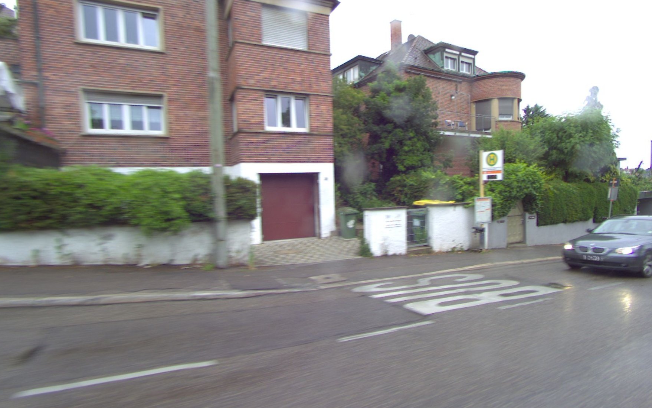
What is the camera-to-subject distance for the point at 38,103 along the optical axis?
449 inches

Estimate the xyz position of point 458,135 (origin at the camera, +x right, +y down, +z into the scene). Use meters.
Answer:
(7.63, -3.76, 21.11)

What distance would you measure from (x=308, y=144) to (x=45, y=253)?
8.42 m

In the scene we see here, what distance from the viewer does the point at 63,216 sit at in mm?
7328

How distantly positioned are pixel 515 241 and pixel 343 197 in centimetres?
757

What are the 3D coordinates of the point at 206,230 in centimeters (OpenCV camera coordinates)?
(-280, 60, 855)

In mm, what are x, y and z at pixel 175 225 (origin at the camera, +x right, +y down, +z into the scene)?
(-3236, 451, 7846)

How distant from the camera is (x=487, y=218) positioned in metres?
12.8

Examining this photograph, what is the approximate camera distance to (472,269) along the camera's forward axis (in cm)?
995

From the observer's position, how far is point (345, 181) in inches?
677

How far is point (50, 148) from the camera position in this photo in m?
10.5

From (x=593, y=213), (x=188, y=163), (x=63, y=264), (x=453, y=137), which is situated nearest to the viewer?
(x=63, y=264)

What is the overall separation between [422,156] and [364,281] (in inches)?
412

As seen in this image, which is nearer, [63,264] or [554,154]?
[63,264]

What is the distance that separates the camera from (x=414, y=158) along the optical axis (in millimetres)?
16967

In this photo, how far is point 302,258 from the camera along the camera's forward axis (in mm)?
10490

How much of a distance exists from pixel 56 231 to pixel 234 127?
7002mm

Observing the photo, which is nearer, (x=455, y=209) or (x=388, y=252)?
(x=388, y=252)

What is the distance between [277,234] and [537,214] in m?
10.7

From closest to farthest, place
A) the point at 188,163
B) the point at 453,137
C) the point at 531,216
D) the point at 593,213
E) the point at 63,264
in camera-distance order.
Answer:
the point at 63,264 → the point at 188,163 → the point at 531,216 → the point at 593,213 → the point at 453,137

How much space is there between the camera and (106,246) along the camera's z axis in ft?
25.9

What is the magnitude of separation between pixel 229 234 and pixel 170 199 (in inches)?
61.8
